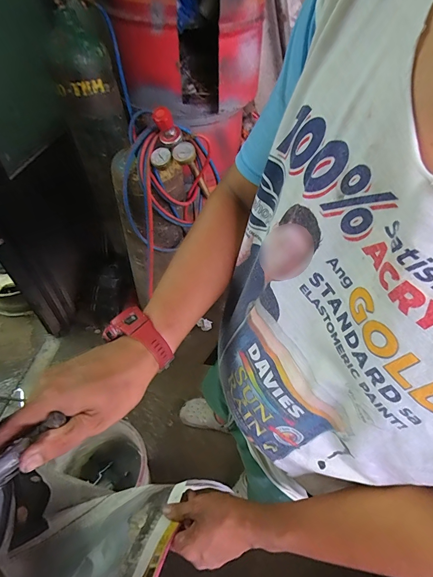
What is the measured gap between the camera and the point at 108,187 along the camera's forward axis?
1475mm

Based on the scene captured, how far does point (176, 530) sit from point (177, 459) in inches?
34.16

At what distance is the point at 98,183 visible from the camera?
1427mm

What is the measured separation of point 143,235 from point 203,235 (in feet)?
2.795

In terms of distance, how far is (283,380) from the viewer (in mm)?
328

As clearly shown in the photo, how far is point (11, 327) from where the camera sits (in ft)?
5.308

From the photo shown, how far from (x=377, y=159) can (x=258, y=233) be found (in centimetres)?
15.2

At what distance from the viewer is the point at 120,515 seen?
20.27 inches

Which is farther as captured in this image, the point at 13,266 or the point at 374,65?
the point at 13,266

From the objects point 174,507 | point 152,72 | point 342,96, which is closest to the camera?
point 342,96

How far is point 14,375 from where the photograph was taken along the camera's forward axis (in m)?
1.460

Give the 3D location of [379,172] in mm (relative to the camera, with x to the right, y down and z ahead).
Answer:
(104, -74, 205)

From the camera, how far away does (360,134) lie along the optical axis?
0.701ft

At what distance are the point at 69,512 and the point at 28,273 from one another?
1.111 metres

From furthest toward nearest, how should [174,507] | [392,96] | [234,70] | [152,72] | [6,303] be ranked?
[6,303], [152,72], [234,70], [174,507], [392,96]

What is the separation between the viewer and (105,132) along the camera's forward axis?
1277 millimetres

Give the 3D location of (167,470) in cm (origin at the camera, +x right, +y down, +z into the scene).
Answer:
(-18.3, 68.5, 121.4)

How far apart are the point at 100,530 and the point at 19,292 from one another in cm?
138.1

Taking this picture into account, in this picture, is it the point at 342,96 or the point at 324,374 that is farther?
the point at 324,374

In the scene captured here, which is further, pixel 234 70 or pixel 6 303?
pixel 6 303

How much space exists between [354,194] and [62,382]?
28.5 cm

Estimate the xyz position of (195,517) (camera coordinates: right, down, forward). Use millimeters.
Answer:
(-29, 312, 439)
